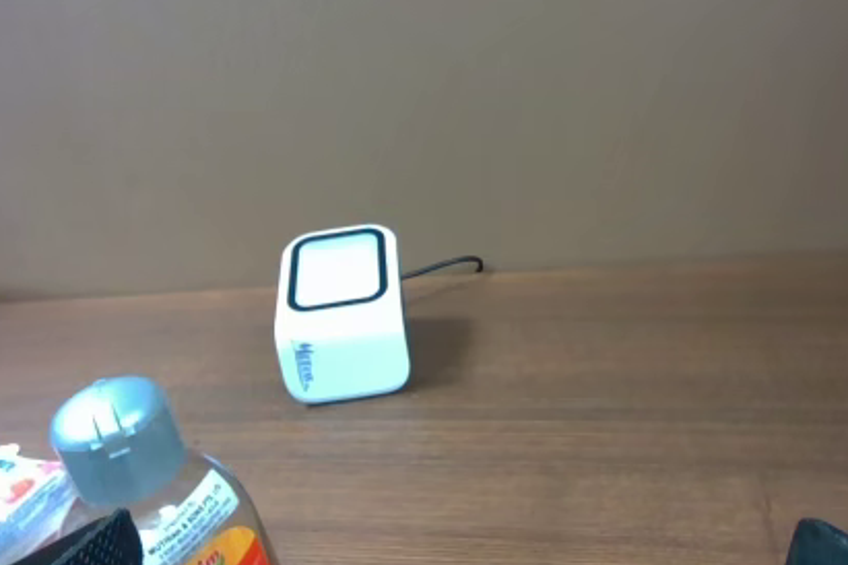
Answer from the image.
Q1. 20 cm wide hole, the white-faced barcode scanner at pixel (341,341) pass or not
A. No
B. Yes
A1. B

